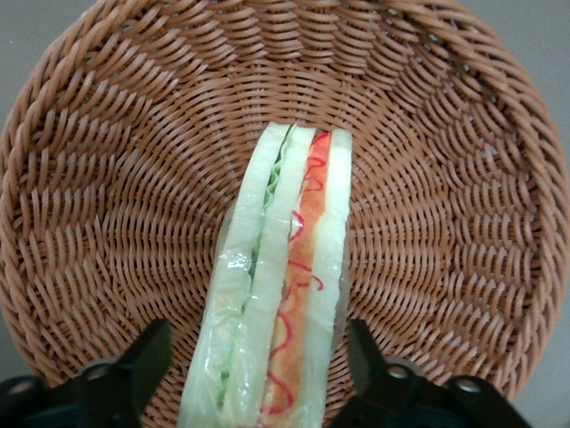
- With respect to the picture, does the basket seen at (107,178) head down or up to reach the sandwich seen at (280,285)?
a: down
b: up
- a
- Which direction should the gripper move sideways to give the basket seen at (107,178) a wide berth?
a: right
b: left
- a
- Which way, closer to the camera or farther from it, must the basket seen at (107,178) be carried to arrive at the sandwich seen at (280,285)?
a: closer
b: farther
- a
